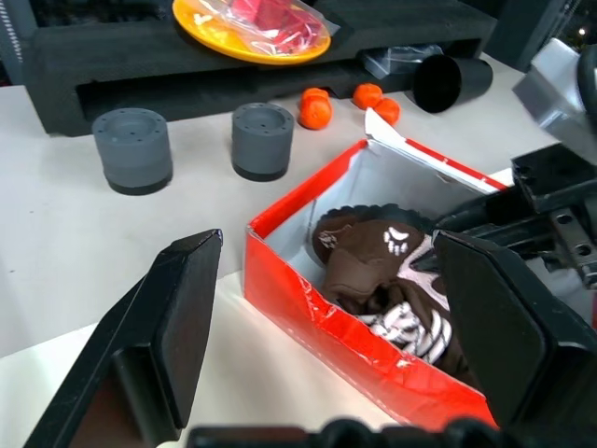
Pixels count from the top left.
Let me know how far beyond the surface at [312, 307] the surface at [294, 110] sits along the viewing direction. (in centimeters) Digits only.
26.6
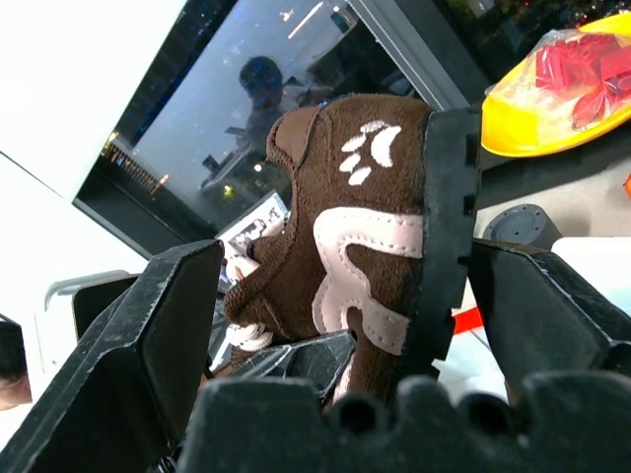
Let me know how far beyond the surface at [434, 307] the surface at [422, 60] sits along the viewing direction. (in centimeters) Digits only.
58.1
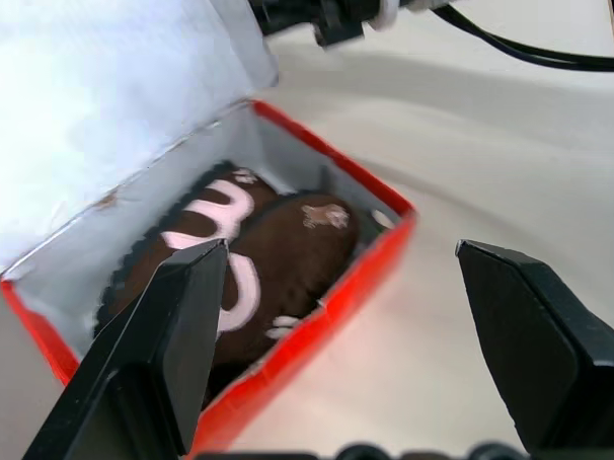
Let me know how far beyond the surface at [505, 252] the surface at [264, 181] sits along the viewing direction. (in centimeters) Digits only.
18.9
